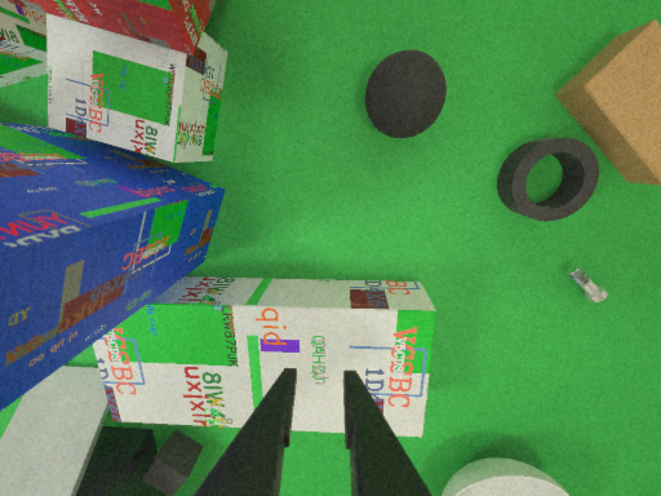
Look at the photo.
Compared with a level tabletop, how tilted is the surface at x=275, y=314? 1 degree.
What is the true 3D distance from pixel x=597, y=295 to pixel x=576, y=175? 84 mm.
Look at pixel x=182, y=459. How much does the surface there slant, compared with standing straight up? 0 degrees.
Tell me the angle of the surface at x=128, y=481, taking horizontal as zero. 90 degrees.
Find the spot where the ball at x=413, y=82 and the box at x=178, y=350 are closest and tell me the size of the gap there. 96 mm.
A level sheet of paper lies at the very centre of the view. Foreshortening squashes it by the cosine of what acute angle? 17 degrees.
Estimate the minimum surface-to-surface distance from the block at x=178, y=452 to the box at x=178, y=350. 53 mm.
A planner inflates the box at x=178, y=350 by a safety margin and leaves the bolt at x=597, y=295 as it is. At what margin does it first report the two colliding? 96 mm.
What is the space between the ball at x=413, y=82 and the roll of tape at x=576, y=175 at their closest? 55 mm.
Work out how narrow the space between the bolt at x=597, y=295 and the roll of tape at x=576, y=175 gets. 41 mm.
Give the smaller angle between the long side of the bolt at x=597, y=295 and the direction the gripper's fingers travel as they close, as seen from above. 41 degrees.
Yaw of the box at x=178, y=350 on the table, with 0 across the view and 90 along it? 0 degrees.
